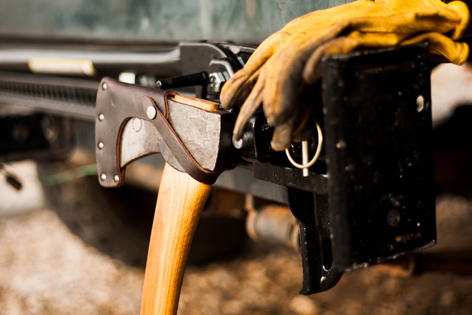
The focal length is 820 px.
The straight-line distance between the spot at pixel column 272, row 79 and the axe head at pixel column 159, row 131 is 22.7 cm.
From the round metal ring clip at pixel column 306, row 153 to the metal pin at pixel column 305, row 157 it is 0.5 cm.
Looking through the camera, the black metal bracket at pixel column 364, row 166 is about 84.6 cm away.
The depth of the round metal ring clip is 89.8 cm.
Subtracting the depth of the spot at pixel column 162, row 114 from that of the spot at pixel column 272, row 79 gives -16.5 cm.
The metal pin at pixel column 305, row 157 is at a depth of 90.0 cm.
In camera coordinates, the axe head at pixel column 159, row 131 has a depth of 100.9 cm.
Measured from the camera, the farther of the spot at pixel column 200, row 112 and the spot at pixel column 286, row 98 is the spot at pixel column 200, row 112.
